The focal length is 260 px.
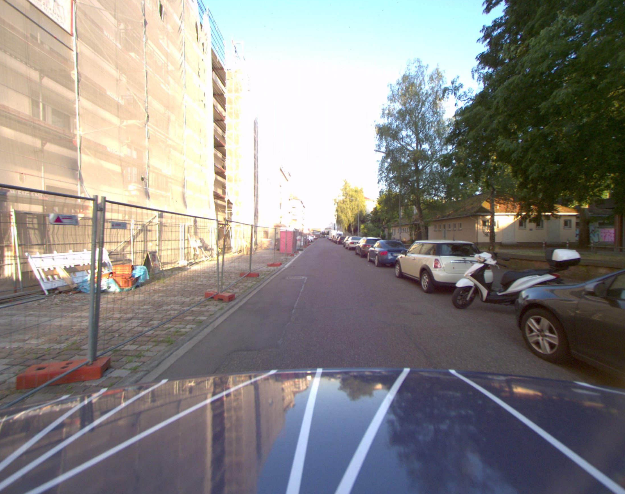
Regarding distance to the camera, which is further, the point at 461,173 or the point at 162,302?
the point at 461,173

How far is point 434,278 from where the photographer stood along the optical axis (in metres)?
6.39

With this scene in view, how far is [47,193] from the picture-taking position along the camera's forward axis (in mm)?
8845

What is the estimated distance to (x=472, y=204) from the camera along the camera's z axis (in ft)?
92.0

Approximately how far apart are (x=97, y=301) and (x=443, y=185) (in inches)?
863

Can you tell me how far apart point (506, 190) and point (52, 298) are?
22844mm

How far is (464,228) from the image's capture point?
26.5 m

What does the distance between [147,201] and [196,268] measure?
3.60m

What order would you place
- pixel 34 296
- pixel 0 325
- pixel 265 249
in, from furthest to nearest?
pixel 265 249, pixel 34 296, pixel 0 325

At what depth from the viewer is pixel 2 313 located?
546 cm

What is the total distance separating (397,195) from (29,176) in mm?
23322

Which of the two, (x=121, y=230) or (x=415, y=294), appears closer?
(x=415, y=294)

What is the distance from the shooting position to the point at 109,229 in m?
10.9

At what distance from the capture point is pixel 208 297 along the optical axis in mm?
6481

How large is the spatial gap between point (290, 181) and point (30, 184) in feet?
203

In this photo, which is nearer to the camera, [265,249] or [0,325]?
[0,325]

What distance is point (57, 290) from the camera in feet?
22.0

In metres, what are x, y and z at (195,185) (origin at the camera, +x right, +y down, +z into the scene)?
(-6.76, -3.57, 15.14)

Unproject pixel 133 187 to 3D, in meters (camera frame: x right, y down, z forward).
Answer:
(-6.91, -2.32, 10.16)

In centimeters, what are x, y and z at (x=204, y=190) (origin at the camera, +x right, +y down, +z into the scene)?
(-670, -353, 1626)

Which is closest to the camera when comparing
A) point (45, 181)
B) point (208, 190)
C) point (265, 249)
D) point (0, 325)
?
point (0, 325)

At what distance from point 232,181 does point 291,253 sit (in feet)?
29.6

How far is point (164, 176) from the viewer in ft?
40.6
